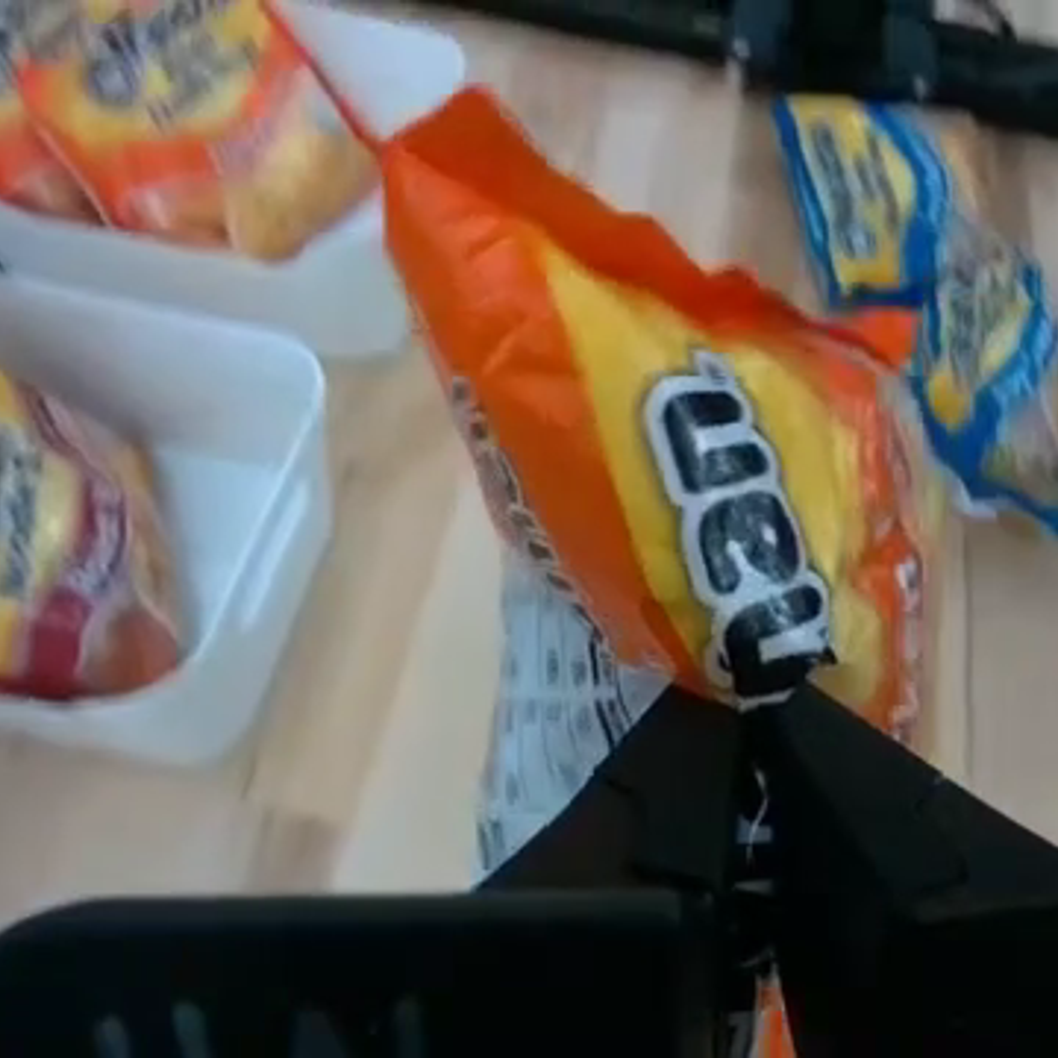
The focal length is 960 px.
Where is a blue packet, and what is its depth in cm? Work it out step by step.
Position in the image: (880, 174)
Endpoints: (797, 202), (971, 202)
Span in the image = 971 − 797 = 174 px
True span ≈ 8.7 cm
Distance = focal length × true span / span in the image = 960 × 8.7 / 174 = 48.0 cm
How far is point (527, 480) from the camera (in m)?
0.096
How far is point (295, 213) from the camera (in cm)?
40.7
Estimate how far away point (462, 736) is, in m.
0.347
